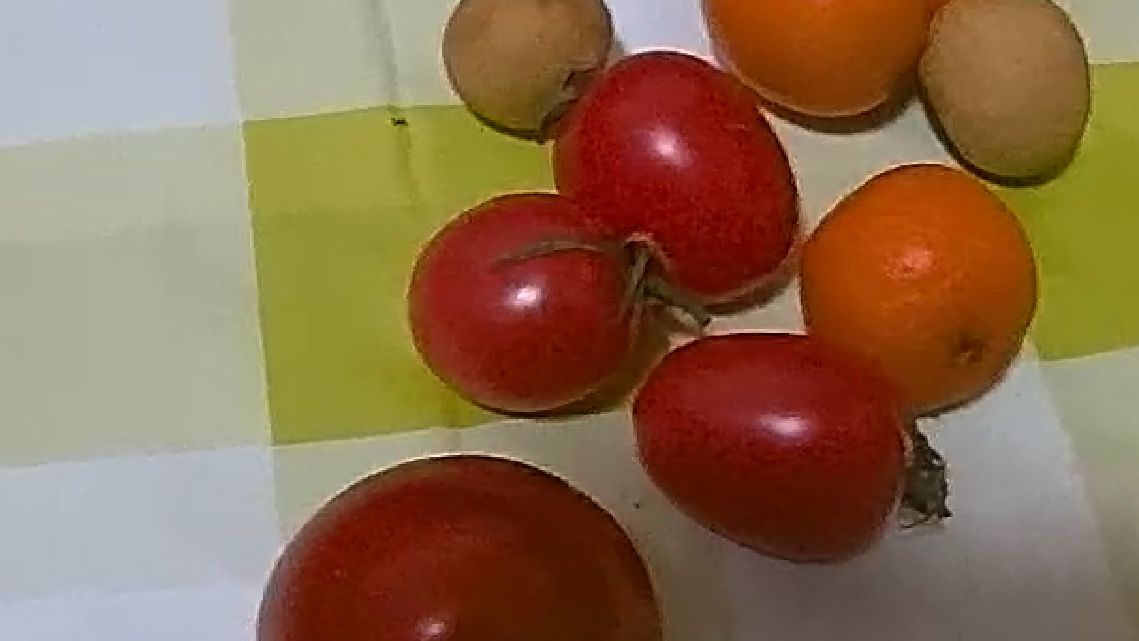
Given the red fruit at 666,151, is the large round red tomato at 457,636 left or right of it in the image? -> Left
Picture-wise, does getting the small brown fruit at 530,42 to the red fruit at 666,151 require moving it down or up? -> Down
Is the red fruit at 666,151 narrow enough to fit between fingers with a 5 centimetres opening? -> Yes
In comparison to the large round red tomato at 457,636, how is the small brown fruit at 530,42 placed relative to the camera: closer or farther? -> Farther
